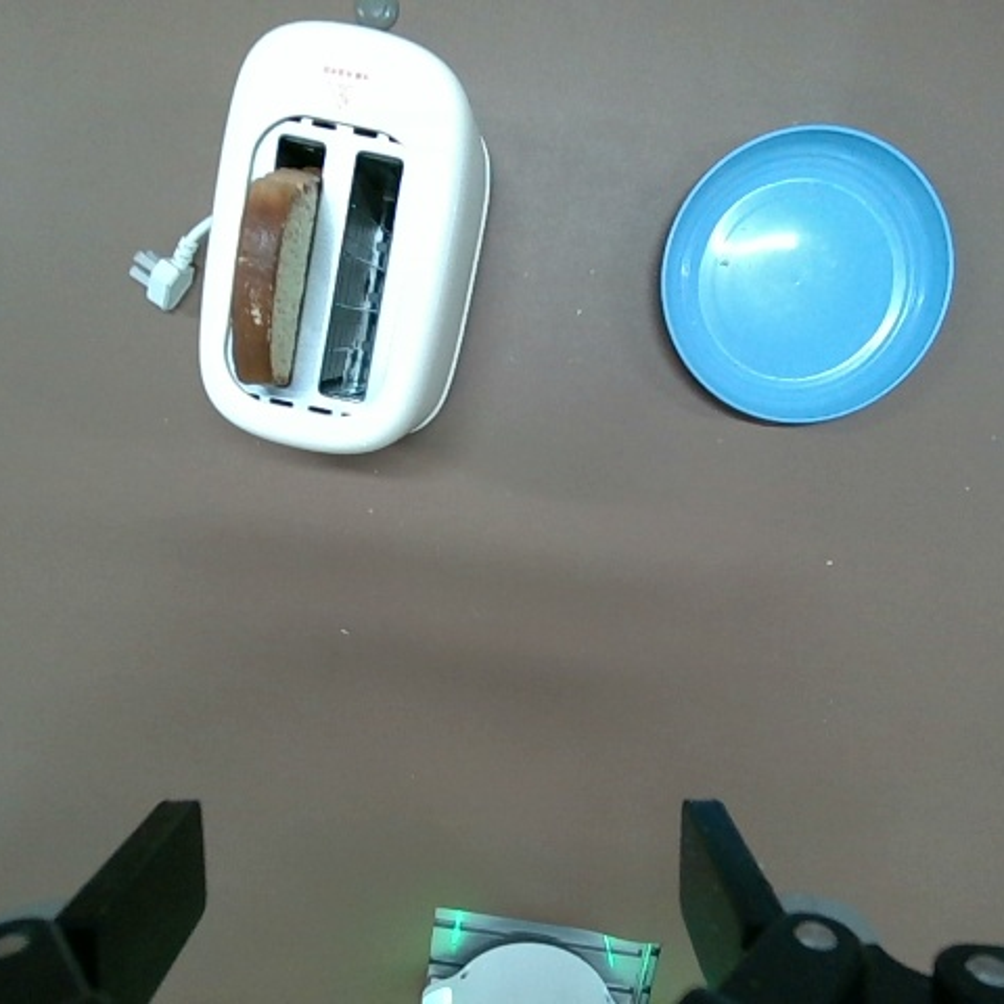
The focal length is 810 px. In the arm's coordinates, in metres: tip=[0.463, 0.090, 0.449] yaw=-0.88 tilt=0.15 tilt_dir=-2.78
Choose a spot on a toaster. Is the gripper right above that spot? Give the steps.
Toaster: at (348, 103)
Going straight down, the gripper lands at: (512, 453)
Gap right in the picture ≈ -0.076 m
Gap up in the picture ≈ 0.208 m
Picture right, in the arm's axes = (cos(yaw), sin(yaw)) = (cos(-0.88), sin(-0.88)) = (0.637, -0.771)
Picture up, in the arm's axes = (-sin(yaw), cos(yaw)) = (0.771, 0.637)
Move = gap right × picture right + gap up × picture up = -0.076 × (0.637, -0.771) + 0.208 × (0.771, 0.637) = (0.112, 0.191) m
Target = tip + move = (0.463, 0.090) + (0.112, 0.191) = (0.575, 0.281) m
Distance to move = √(0.112² + 0.191²) = 0.221 m
Lined up (within 0.02 m)? 0.221 ≥ 0.02, so no
